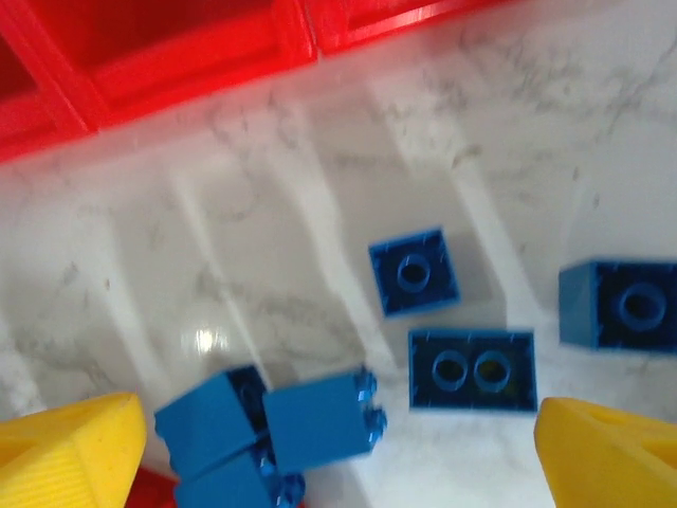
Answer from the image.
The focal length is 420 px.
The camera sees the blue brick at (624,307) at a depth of 0.139 m.
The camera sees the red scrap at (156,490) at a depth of 0.194 m.
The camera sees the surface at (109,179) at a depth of 0.239 m.
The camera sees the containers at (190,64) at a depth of 0.193 m.
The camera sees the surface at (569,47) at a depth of 0.192 m.
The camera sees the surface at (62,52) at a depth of 0.186 m.
